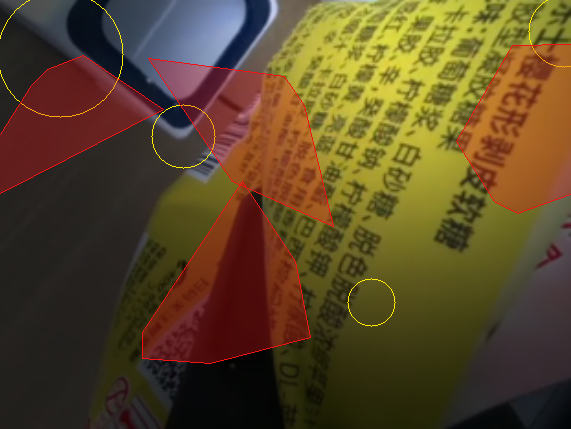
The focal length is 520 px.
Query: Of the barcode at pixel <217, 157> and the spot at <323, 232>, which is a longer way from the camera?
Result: The barcode at pixel <217, 157>.
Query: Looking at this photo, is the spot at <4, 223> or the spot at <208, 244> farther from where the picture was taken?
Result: The spot at <4, 223>.
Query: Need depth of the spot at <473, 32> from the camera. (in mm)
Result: Around 67 mm.
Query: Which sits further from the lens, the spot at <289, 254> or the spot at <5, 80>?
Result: The spot at <5, 80>.
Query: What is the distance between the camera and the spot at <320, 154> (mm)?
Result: Around 77 mm.
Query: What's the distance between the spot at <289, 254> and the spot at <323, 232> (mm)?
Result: Around 7 mm.
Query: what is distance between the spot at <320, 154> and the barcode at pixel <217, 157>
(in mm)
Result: Around 65 mm.
